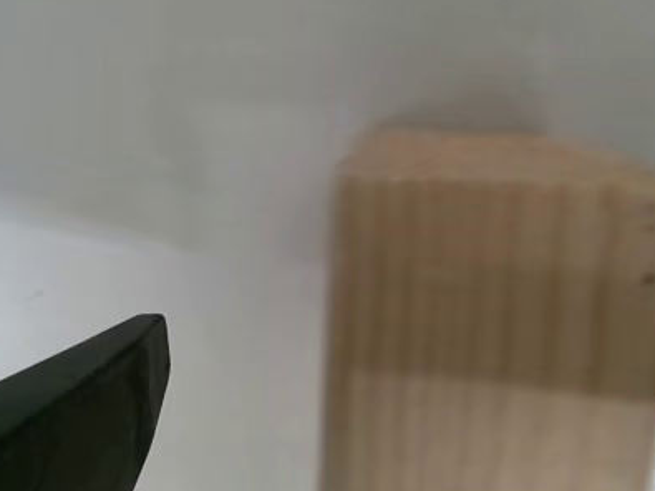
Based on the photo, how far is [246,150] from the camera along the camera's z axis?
0.433 ft

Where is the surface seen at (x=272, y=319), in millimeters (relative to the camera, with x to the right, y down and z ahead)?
(-11, 16, 139)

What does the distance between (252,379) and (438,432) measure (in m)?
0.070

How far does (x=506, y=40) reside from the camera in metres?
0.121

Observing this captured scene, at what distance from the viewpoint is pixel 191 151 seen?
5.25 inches

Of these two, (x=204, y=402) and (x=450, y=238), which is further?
(x=204, y=402)

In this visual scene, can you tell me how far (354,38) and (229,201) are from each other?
0.134ft

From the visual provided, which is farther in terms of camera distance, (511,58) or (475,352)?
(511,58)

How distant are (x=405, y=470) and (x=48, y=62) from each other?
106 millimetres

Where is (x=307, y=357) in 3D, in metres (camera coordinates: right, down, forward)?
(-0.004, 0.024, 0.140)

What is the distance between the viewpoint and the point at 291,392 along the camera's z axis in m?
0.142

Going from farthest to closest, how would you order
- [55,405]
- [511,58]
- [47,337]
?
[47,337], [511,58], [55,405]

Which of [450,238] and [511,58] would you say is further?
[511,58]

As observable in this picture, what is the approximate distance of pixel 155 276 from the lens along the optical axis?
0.139m

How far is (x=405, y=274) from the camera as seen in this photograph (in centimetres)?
7.5

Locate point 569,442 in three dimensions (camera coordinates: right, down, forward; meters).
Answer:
(0.029, 0.023, 0.077)

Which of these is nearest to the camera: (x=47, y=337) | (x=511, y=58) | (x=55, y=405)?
(x=55, y=405)

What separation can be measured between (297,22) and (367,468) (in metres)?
0.084

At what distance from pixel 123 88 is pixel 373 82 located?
1.99 inches

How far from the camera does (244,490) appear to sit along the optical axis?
0.485ft

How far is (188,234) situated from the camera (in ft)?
0.450

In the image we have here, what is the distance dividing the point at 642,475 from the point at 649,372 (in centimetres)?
1.3

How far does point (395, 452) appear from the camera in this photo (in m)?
0.080
